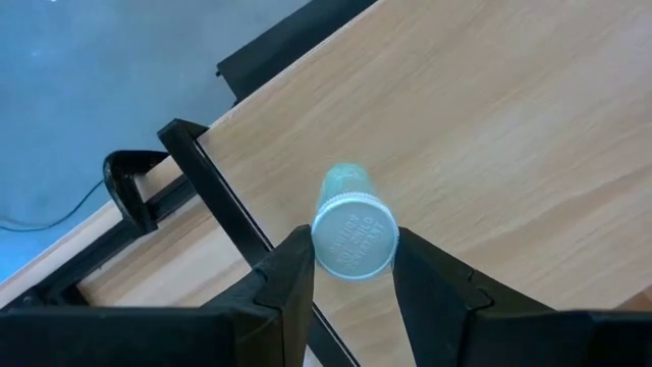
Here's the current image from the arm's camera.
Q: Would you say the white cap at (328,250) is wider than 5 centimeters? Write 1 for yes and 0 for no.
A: 0
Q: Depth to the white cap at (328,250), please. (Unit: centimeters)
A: About 10.0 centimeters.
